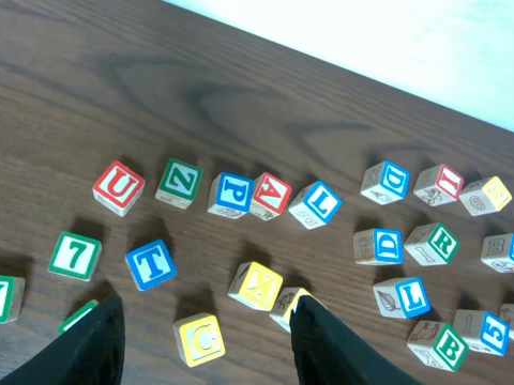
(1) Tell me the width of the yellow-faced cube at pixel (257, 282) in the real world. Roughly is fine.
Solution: ~37 mm
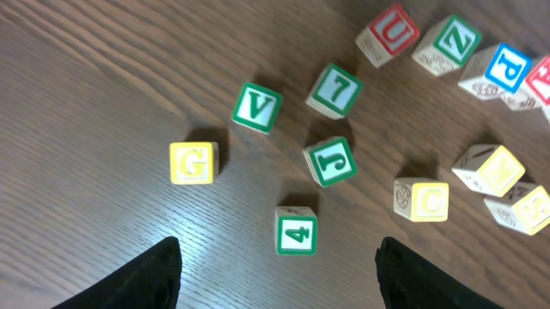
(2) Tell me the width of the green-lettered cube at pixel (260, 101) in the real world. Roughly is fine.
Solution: ~30 mm
